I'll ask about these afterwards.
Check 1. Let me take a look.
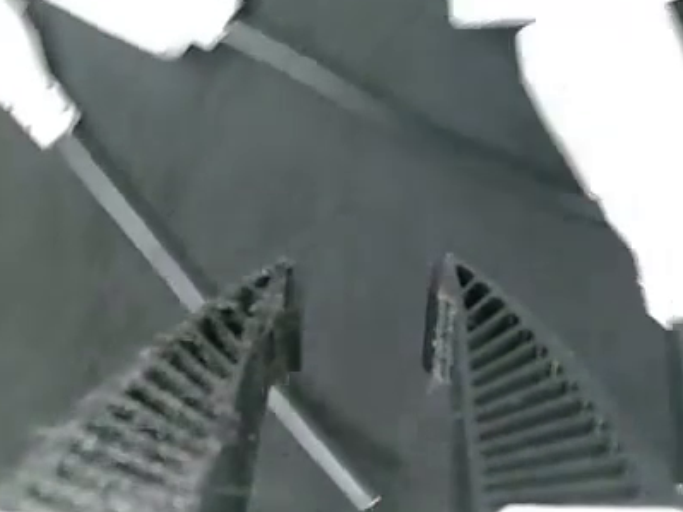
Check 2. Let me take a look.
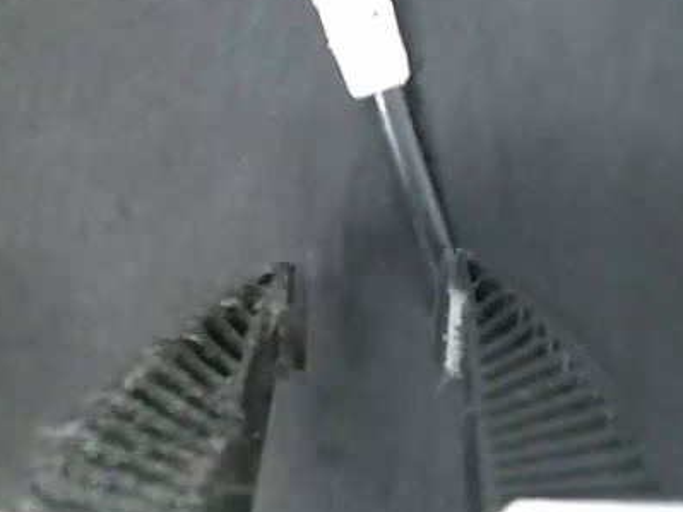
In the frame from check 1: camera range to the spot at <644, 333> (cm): 20
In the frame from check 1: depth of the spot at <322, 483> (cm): 21
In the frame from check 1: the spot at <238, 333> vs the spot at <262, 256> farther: spot at <262, 256>
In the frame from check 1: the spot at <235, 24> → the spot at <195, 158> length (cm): 4
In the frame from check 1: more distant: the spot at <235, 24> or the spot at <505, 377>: spot at <235, 24>
